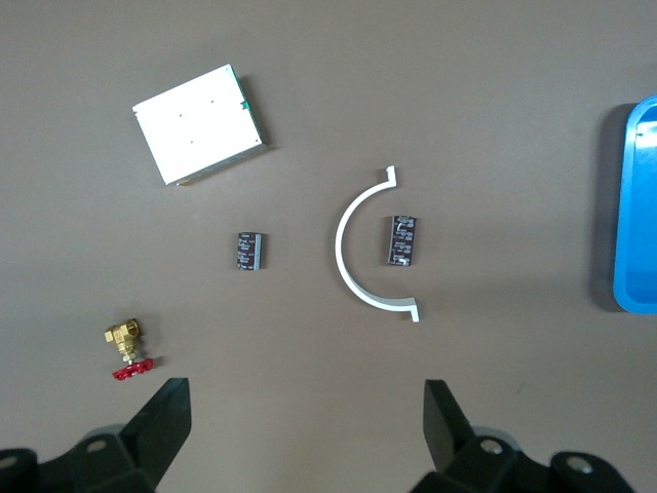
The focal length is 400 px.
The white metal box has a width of 13.1cm.
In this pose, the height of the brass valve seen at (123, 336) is 2.5cm.
